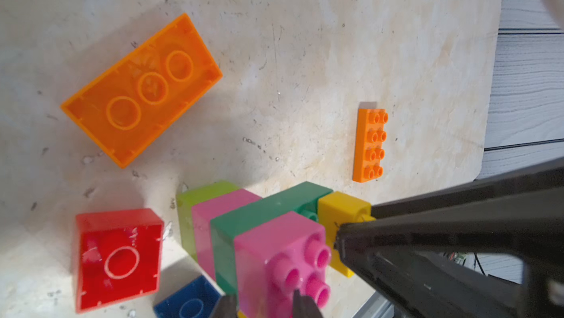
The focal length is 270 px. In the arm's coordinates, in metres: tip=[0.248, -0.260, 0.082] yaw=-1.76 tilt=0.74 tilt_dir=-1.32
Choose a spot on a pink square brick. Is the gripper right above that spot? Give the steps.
Pink square brick: pixel (275, 258)
Where the gripper would land: (257, 303)
Error right in the picture ~ 0.002 m
Error up in the picture ~ 0.019 m
Picture right, in the arm's axes = (cos(yaw), sin(yaw)) = (cos(-1.76), sin(-1.76)) = (-0.188, -0.982)
Picture up, in the arm's axes = (-sin(yaw), cos(yaw)) = (0.982, -0.188)
Move = error right * picture right + error up * picture up = 0.002 * (-0.188, -0.982) + 0.019 * (0.982, -0.188) = (0.018, -0.006) m
New position = tip + move = (0.248, -0.260) + (0.018, -0.006) = (0.266, -0.266) m
Length of the move = sqrt(0.018**2 + (-0.006)**2) = 0.019 m
Lined up (within 0.02 m)? 0.019 < 0.02, so yes
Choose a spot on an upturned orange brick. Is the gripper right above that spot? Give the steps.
Upturned orange brick: pixel (141, 89)
Where the gripper would land: (257, 303)
Error right in the picture ~ -0.017 m
Error up in the picture ~ 0.070 m
Picture right, in the arm's axes = (cos(yaw), sin(yaw)) = (cos(-1.76), sin(-1.76)) = (-0.188, -0.982)
Picture up, in the arm's axes = (-sin(yaw), cos(yaw)) = (0.982, -0.188)
Move = error right * picture right + error up * picture up = -0.017 * (-0.188, -0.982) + 0.070 * (0.982, -0.188) = (0.072, 0.004) m
New position = tip + move = (0.248, -0.260) + (0.072, 0.004) = (0.320, -0.256) m
Length of the move = sqrt(0.072**2 + 0.004**2) = 0.072 m
Lined up (within 0.02 m)? 0.072 >= 0.02, so no
